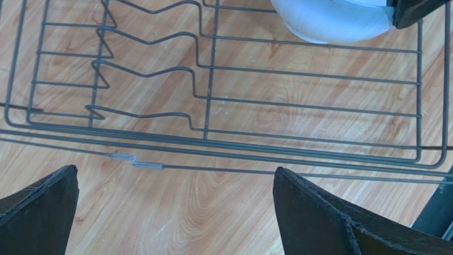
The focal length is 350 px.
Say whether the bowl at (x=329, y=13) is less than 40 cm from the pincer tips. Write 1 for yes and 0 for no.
1
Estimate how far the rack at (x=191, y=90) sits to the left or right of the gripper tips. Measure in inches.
Approximately 0.6 in to the right.
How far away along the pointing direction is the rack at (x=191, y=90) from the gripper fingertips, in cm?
I'd say 17.9 cm.
